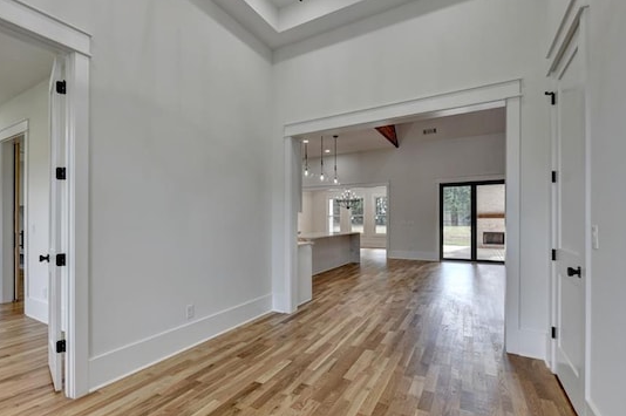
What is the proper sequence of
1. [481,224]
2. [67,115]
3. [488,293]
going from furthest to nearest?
[481,224] → [488,293] → [67,115]

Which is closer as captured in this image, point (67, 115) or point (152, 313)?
point (67, 115)

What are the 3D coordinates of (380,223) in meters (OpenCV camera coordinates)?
(2.78, 0.66, 13.57)

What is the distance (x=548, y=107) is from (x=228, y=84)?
10.2 ft

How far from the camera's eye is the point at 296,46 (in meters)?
4.27

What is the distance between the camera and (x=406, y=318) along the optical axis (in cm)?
399

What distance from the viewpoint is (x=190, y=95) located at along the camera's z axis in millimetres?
3085

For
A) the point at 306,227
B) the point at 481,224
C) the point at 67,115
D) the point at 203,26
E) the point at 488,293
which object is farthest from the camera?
the point at 306,227

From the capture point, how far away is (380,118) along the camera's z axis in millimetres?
3695

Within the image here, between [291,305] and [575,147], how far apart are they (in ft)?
10.7

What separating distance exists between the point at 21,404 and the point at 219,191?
2281 millimetres

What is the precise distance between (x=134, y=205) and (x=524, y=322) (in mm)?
3575

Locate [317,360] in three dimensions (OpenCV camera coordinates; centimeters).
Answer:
(3, 134, 277)

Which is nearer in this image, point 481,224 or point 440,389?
point 440,389

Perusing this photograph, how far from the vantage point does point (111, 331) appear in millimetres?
2324

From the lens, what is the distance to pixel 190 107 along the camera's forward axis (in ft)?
10.1

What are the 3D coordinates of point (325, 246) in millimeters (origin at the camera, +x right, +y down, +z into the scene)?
(259, 897, 7322)

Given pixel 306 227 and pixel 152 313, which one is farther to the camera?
pixel 306 227

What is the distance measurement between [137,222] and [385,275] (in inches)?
214

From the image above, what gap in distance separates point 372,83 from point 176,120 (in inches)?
87.1

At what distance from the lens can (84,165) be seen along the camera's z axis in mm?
2169

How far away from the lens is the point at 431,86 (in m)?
3.44

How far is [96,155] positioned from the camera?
226cm
